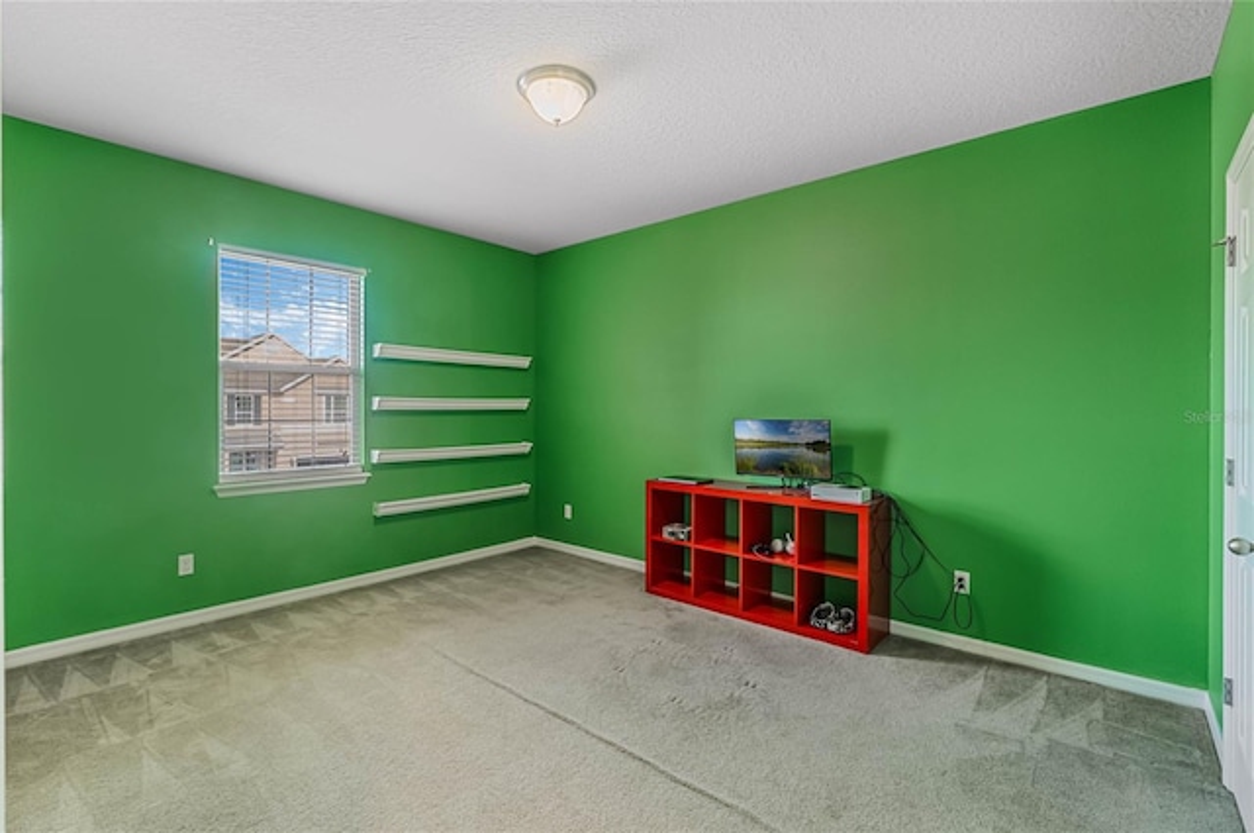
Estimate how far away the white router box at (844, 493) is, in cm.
347.3
